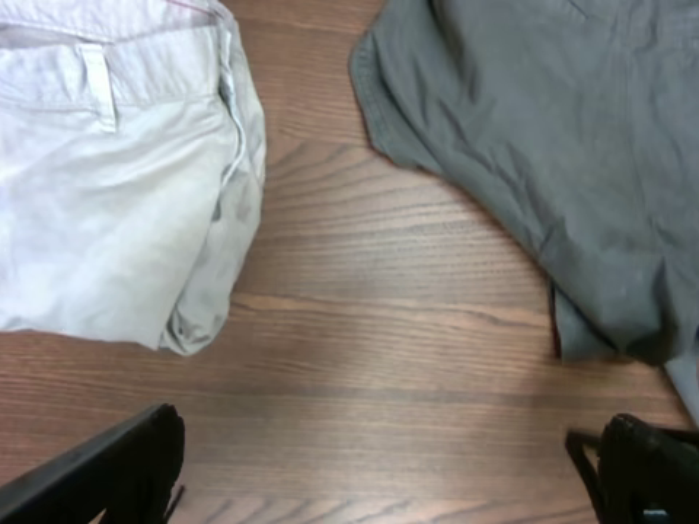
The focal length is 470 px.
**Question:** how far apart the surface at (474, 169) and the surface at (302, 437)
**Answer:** about 25.7 centimetres

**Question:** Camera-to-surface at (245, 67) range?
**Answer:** about 36.9 centimetres

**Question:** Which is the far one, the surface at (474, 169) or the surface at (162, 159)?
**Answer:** the surface at (474, 169)

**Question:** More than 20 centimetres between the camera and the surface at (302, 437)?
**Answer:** yes

